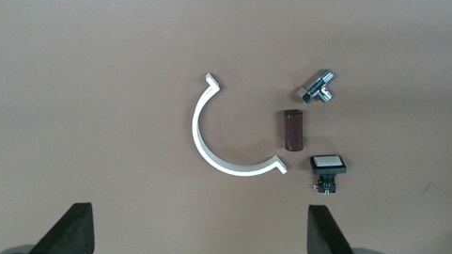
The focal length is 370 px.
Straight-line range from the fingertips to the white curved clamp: 43.4 cm.
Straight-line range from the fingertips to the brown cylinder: 41.0 cm.
